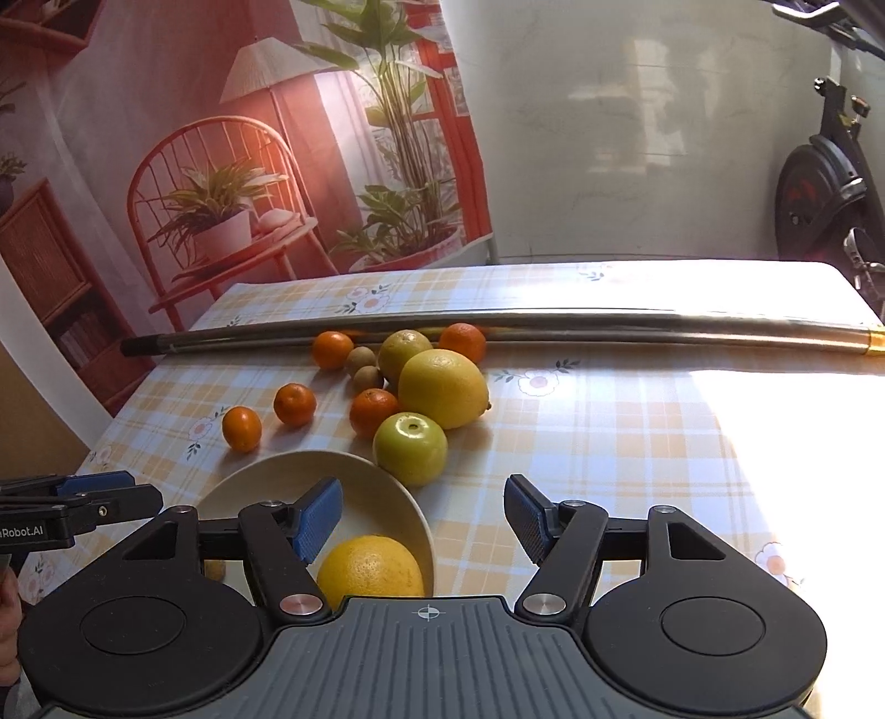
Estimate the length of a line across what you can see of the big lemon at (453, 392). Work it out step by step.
True span ≈ 6.5 cm
Edges: (402, 369), (489, 408)
Span in pixels = sqrt((489 - 402)^2 + (408 - 369)^2) = 95 px
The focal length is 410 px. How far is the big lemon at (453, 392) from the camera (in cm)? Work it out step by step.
Distance from the camera = focal length * true span / span in pixels = 410 * 6.5 / 95 = 28.1 cm
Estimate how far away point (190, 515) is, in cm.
8.2
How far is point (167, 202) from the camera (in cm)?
71.9
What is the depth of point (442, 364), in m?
0.273
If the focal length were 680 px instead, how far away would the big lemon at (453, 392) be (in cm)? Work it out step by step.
Distance from the camera = focal length * true span / span in pixels = 680 * 6.5 / 95 = 46.5 cm
